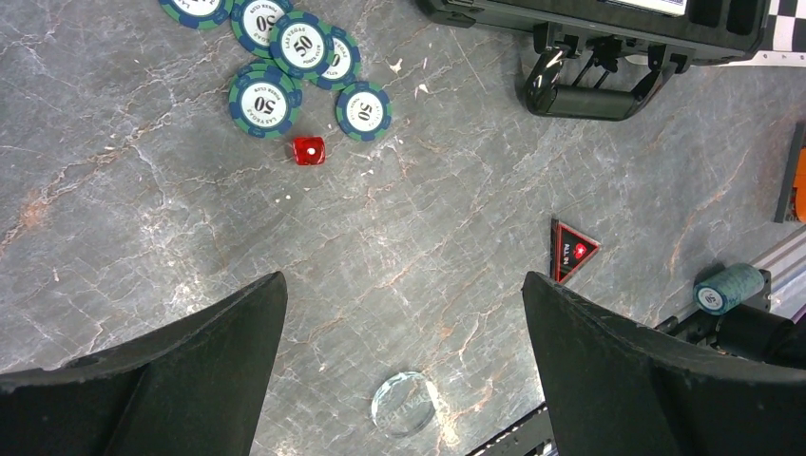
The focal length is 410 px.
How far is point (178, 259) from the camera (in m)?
0.256
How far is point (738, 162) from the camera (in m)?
0.480
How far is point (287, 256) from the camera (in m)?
0.284
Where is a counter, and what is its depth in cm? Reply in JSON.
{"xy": [428, 190], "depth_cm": 31.9}
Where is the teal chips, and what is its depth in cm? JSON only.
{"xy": [261, 100], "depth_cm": 24.9}
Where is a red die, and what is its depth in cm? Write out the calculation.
Location: (308, 150)
Opposite edges: (293, 150), (325, 150)
Size in the image = 325 - 293 = 32 px
Physical size ≈ 2.0 cm
Depth = focal length × physical size / size in the image = 410 × 2.0 / 32 = 25.6 cm
